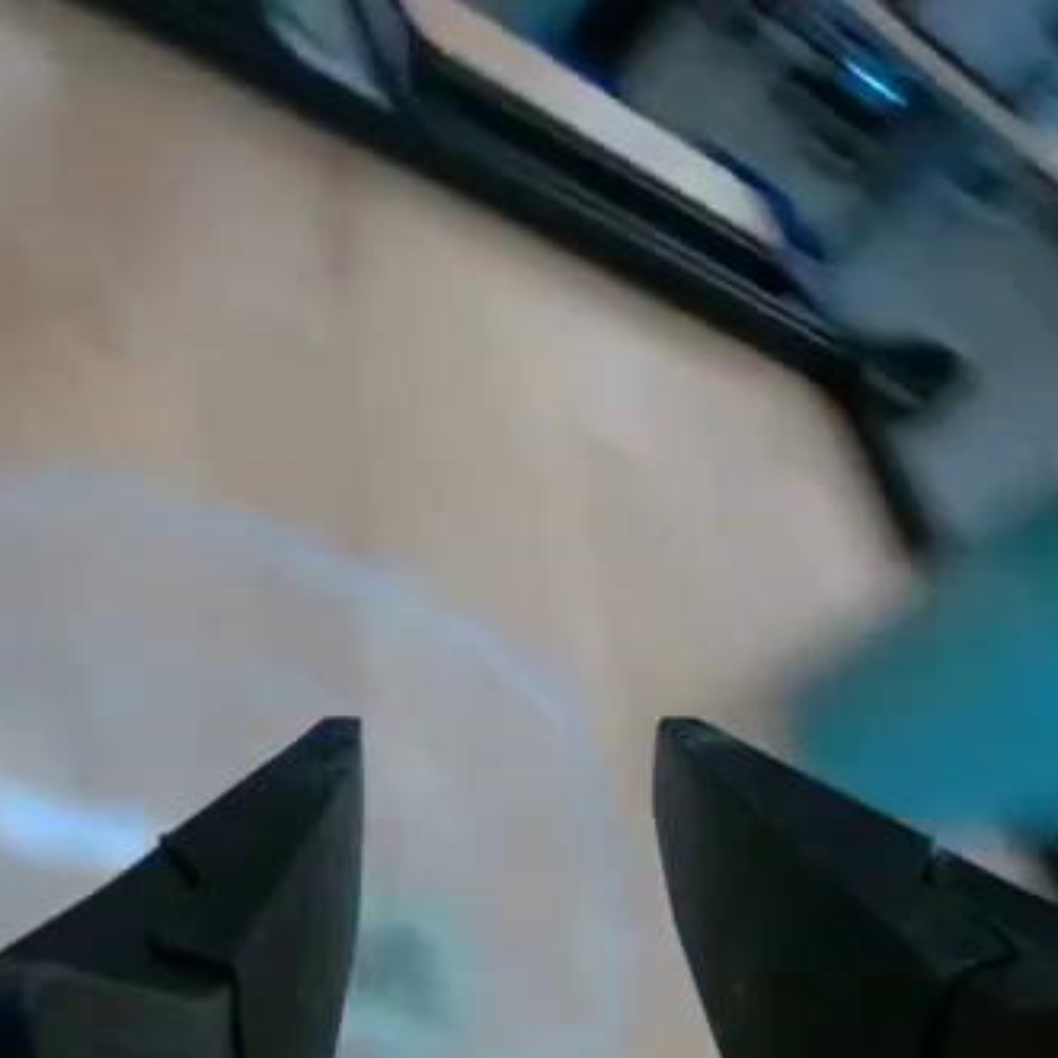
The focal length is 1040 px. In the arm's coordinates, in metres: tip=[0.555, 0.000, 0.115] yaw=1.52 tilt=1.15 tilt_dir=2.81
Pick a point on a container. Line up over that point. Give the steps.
Container: pixel (177, 768)
Where the gripper would land: (117, 1047)
Error right in the picture ≈ 0.001 m
Error up in the picture ≈ 0.056 m
Picture right, in the arm's axes = (cos(yaw), sin(yaw)) = (cos(1.52), sin(1.52)) = (0.051, 0.999)
Picture up, in the arm's axes = (-sin(yaw), cos(yaw)) = (-0.999, 0.051)
Move = error right · picture right + error up · picture up = 0.001 · (0.051, 0.999) + 0.056 · (-0.999, 0.051) = (-0.056, 0.004) m
Target = tip + move = (0.555, 0.000) + (-0.056, 0.004) = (0.499, 0.004) m
Distance to move = √((-0.056)² + 0.004²) = 0.056 m
Lined up to begin with (within 0.02 m)? 0.056 ≥ 0.02, so no
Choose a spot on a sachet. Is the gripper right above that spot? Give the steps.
Sachet: pixel (43, 819)
Where the gripper would land: (117, 1047)
Error right in the picture ≈ -0.023 m
Error up in the picture ≈ 0.037 m
Picture right, in the arm's axes = (cos(yaw), sin(yaw)) = (cos(1.52), sin(1.52)) = (0.051, 0.999)
Picture up, in the arm's axes = (-sin(yaw), cos(yaw)) = (-0.999, 0.051)
Move = error right · picture right + error up · picture up = -0.023 · (0.051, 0.999) + 0.037 · (-0.999, 0.051) = (-0.038, -0.021) m
Target = tip + move = (0.555, 0.000) + (-0.038, -0.021) = (0.517, -0.021) m
Distance to move = √((-0.038)² + (-0.021)²) = 0.043 m
Lined up (within 0.02 m)? 0.043 ≥ 0.02, so no
